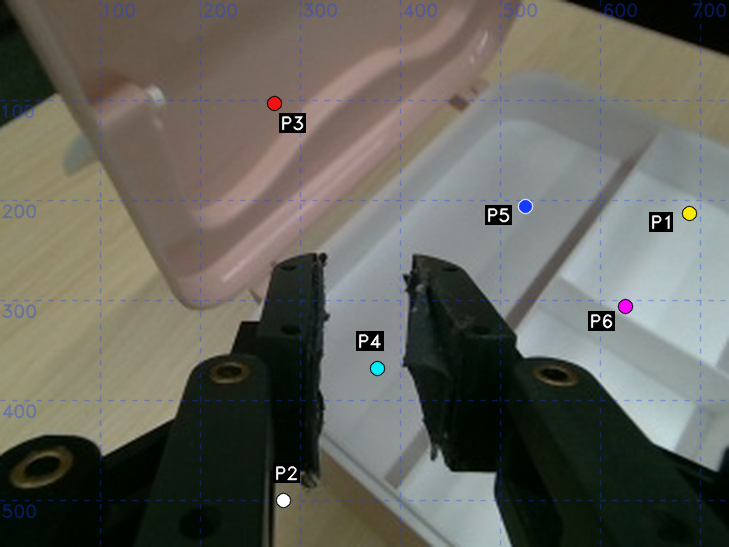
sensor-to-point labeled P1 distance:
25 cm.
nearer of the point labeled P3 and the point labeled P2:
The point labeled P3.
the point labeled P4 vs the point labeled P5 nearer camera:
The point labeled P4.
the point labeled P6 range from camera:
22 cm.
